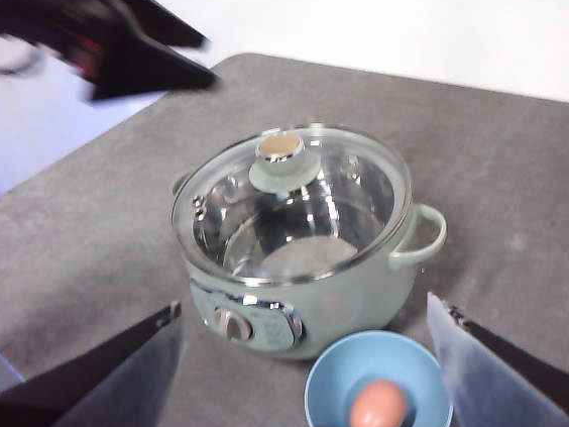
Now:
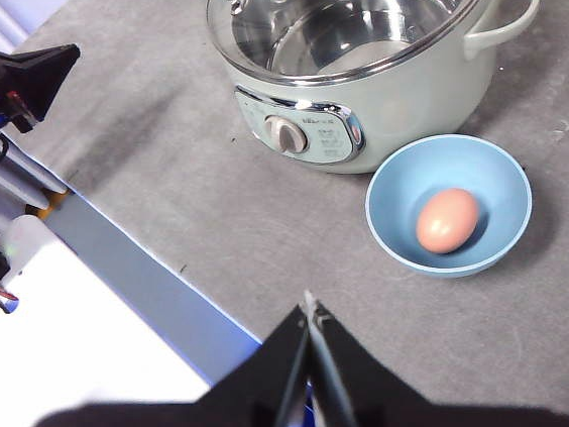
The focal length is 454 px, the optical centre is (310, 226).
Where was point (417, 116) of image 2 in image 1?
[351, 314]
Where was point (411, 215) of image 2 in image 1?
[345, 404]
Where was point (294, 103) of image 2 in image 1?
[242, 298]
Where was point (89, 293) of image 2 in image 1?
out of view
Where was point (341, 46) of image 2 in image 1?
[287, 240]
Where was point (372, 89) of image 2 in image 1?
[313, 293]
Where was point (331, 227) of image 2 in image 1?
[270, 415]
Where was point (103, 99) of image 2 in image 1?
[54, 269]
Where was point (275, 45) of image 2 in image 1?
[227, 241]
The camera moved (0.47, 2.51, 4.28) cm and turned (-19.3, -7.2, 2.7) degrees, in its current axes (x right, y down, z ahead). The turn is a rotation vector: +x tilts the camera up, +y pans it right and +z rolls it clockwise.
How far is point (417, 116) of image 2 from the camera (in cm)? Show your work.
Same point in image 1: (351, 314)
Lens distortion: small
Corrected for the turn = (351, 314) rotated by (19.3, 7.2, -2.7) degrees = (410, 156)
Shift in y = 156 - 116 = 40 px
Pixels from centre = 156 - 226 = -70 px
Depth = (focal length · move down - pixels from centre · move ahead) / shift = (454 · 2.51 - (-70) · 4.28) / 40 = (1139.54 - (-299.6)) / 40 = 1439.14 / 40 = 36.0 cm
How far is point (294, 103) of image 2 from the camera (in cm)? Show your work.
Same point in image 1: (242, 298)
Lens distortion: small
Corrected for the turn = (242, 298) rotated by (19.3, 7.2, -2.7) degrees = (300, 145)
Shift in y = 145 - 103 = 42 px
Pixels from centre = 145 - 226 = -81 px
Depth = (focal length · move down - pixels from centre · move ahead) / shift = (454 · 2.51 - (-81) · 4.28) / 42 = (1139.54 - (-346.68)) / 42 = 1486.22 / 42 = 35.4 cm
